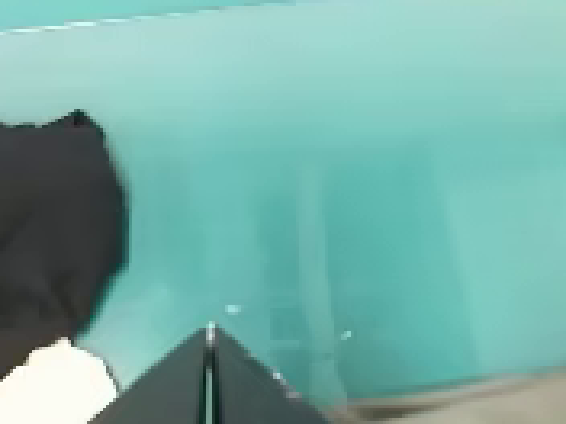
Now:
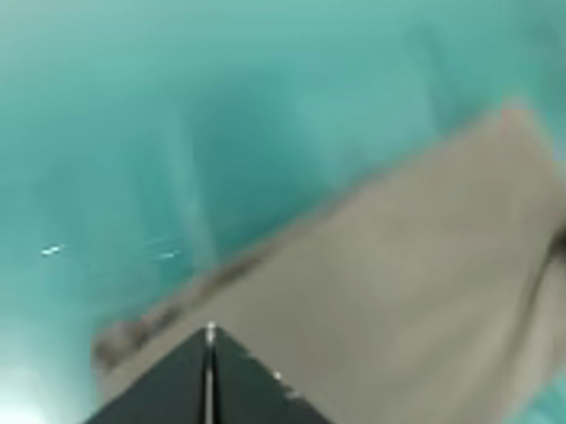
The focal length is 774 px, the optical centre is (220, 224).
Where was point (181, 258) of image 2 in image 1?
[358, 341]
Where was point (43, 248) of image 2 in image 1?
[222, 307]
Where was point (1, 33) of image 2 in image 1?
[212, 92]
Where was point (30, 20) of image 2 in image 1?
[241, 83]
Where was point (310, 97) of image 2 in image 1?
[512, 198]
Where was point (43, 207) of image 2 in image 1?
[228, 266]
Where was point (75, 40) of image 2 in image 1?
[281, 107]
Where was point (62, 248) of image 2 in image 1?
[241, 311]
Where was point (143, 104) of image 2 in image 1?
[339, 180]
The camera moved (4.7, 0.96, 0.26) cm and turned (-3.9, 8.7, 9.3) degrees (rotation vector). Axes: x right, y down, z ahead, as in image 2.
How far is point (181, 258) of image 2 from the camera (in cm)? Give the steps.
Match in image 1: (358, 341)
Lens distortion: small
Corrected for the turn = (358, 341) rotated by (3.9, -8.7, -9.3) degrees = (251, 272)
Shift in x = 251 - 181 = 70 px
Pixels from centre = 251 - 220 = 31 px
Depth = (focal length * move right - pixels from centre * move ahead) / shift = (774 * 4.7 - 31 * 0.26) / 70 = (3637.8 - 8.06) / 70 = 3629.74 / 70 = 51.9 cm
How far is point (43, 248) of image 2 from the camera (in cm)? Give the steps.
Match in image 1: (222, 307)
Lens distortion: small
Corrected for the turn = (222, 307) rotated by (3.9, -8.7, -9.3) degrees = (114, 263)
Shift in x = 114 - 43 = 71 px
Pixels from centre = 114 - 220 = -106 px
Depth = (focal length * move right - pixels from centre * move ahead) / shift = (774 * 4.7 - (-106) * 0.26) / 71 = (3637.8 - (-27.56)) / 71 = 3665.36 / 71 = 51.6 cm
